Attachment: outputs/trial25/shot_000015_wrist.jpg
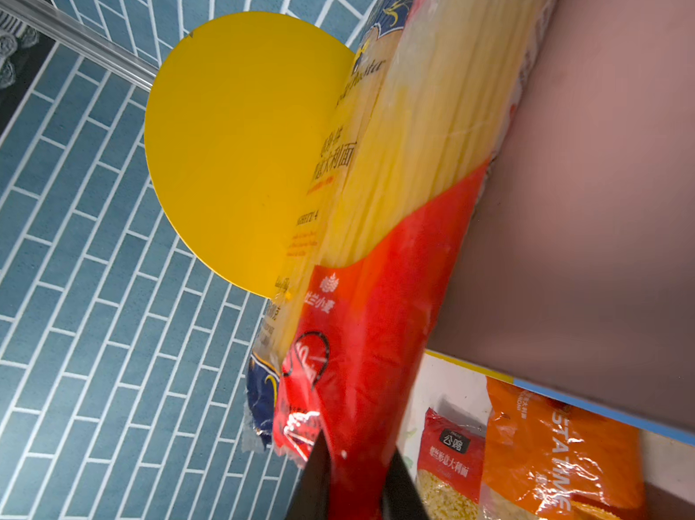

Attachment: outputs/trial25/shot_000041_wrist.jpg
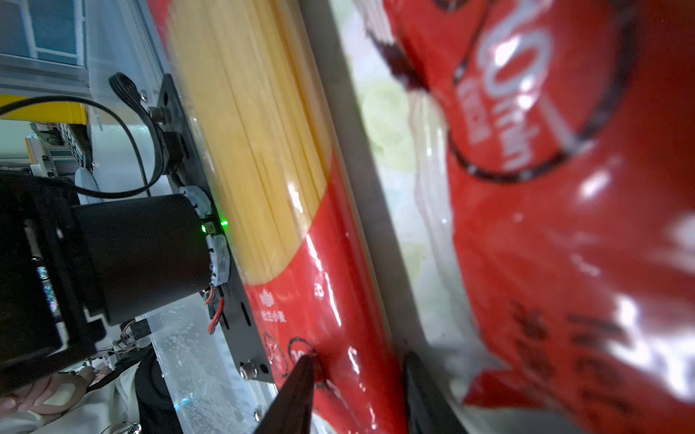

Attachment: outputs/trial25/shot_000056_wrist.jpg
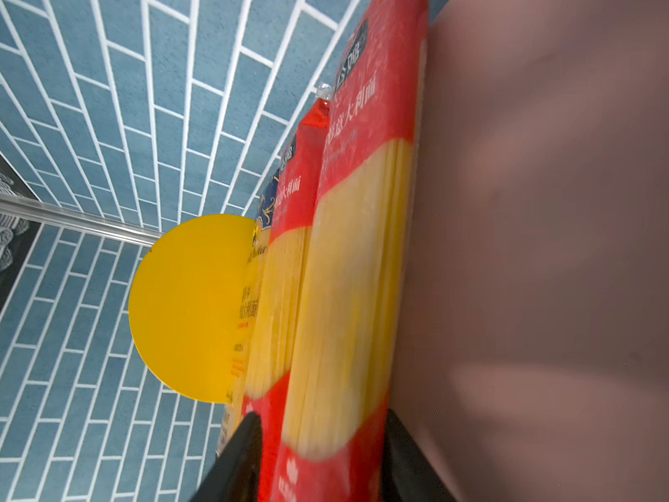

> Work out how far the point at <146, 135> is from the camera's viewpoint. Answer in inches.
15.2 inches
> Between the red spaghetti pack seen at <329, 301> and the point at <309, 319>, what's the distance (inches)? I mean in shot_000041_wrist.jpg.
0.5 inches
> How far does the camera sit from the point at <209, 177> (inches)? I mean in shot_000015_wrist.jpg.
7.9 inches
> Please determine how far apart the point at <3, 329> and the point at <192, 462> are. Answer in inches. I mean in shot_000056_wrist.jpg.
30.7 inches
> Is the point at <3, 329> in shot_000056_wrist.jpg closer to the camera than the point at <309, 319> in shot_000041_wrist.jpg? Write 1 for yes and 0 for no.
0
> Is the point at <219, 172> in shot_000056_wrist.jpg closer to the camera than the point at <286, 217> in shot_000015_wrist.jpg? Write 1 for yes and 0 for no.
0
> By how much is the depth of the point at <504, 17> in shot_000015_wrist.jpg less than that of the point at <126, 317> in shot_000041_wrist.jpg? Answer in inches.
1.5 inches
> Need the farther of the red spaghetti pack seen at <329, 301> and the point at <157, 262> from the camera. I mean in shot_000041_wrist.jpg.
the point at <157, 262>
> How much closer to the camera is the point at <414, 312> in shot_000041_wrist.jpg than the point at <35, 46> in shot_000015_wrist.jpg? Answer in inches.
16.9 inches
